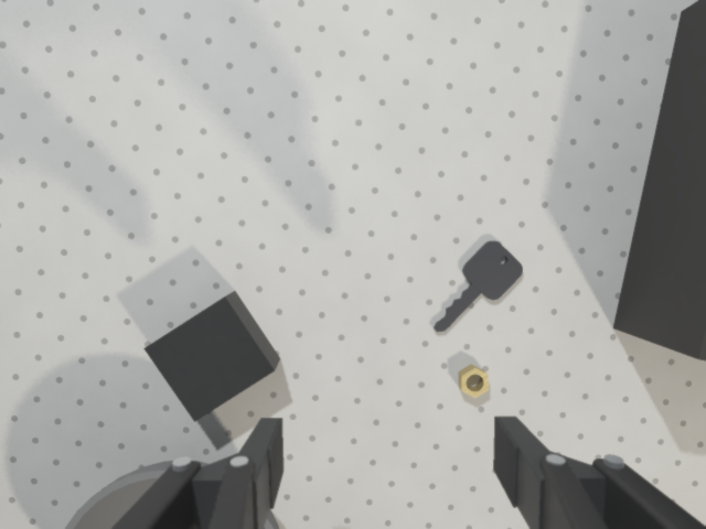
depth from camera for the block at 214,356
I need it in cm. Answer in JSON.
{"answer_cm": 21}
Work out how far the spot at pixel 427,47 is from the nut at 477,388. I need it in cm. Answer in JSON.
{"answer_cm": 16}
depth of the nut at 477,388
I need it in cm. Answer in JSON.
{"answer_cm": 23}
